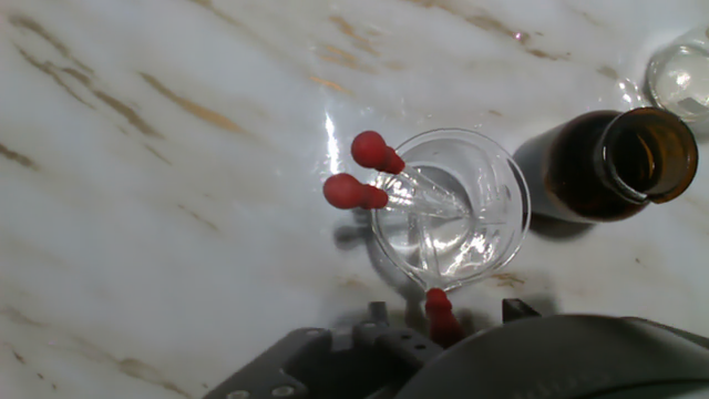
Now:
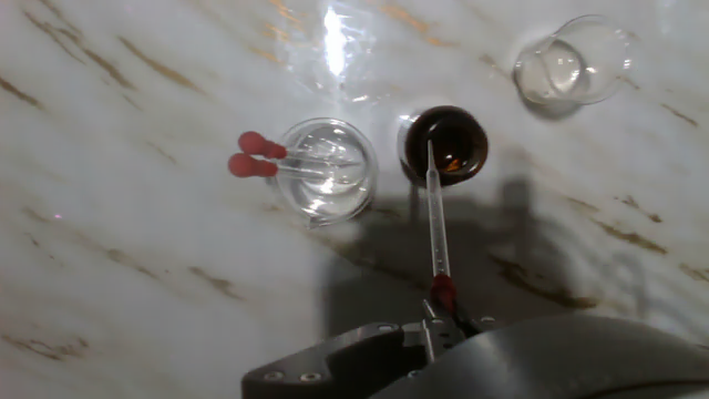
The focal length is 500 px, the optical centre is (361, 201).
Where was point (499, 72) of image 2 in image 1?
[624, 84]
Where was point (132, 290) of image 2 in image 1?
out of view
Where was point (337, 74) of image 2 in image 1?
[420, 101]
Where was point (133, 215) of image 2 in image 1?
[155, 307]
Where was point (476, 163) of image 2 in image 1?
[680, 176]
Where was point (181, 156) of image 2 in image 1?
[221, 221]
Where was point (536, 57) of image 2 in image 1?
[669, 63]
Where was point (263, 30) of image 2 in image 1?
[324, 54]
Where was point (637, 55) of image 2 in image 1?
out of view
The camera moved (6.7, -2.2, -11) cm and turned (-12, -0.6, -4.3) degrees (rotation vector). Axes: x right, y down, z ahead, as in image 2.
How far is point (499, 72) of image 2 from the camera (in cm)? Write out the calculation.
In image 1: (624, 84)
Lens distortion: small
With the camera's turn undone = (624, 84) rotated by (12, 0.6, 4.3) degrees = (663, -12)
Parallax in x = 663 - 499 = 164 px
Pixels from centre = 663 - 361 = 302 px
Depth = (focal length * move right - pixels from centre * move ahead) / parallax = (500 * 6.7 - 302 * (-11)) / 164 = (3350 - (-3322)) / 164 = 6672 / 164 = 40.7 cm
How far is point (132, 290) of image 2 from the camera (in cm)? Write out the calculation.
In image 1: out of view, so can't triangulate
Depth: about 43.2 cm
